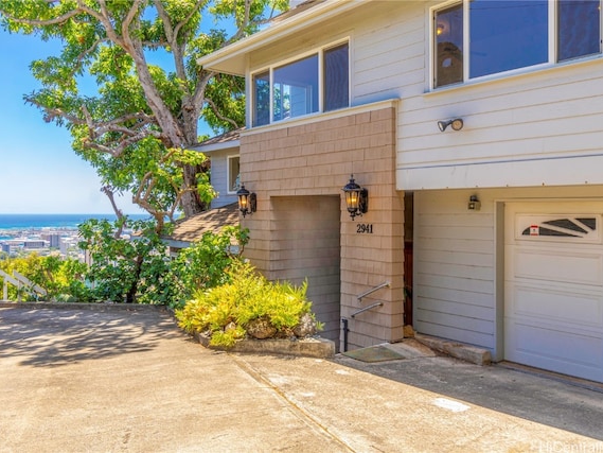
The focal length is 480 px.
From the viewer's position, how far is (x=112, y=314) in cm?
1036

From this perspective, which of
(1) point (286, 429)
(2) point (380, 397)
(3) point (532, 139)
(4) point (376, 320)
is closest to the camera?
(1) point (286, 429)

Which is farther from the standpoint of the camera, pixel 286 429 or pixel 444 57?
pixel 444 57

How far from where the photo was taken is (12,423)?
4094 mm

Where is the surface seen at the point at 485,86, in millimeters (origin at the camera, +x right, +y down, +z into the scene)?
(2347, -1782, 6179)

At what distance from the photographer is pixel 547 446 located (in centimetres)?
377

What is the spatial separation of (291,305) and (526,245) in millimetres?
3469

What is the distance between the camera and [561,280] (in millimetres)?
6609

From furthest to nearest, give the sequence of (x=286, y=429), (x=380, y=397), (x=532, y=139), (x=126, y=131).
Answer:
(x=126, y=131) → (x=532, y=139) → (x=380, y=397) → (x=286, y=429)

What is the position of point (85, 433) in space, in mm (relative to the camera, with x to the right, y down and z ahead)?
(-1763, 1685, 3855)

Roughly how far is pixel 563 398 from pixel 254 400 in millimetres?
3391

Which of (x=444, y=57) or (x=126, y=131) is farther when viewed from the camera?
(x=126, y=131)

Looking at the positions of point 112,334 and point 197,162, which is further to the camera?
point 197,162

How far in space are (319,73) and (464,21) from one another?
2.77 metres

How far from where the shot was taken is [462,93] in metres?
6.41

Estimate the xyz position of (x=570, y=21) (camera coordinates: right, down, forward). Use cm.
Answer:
(300, -228, 543)

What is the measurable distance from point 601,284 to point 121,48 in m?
17.1

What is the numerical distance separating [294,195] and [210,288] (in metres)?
2.38

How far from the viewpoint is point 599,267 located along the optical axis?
623cm

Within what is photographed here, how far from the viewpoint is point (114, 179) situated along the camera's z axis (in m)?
15.1

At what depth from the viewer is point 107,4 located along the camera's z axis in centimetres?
1543

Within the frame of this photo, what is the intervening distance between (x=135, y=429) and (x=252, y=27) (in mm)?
17546

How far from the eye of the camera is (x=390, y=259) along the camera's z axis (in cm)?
732
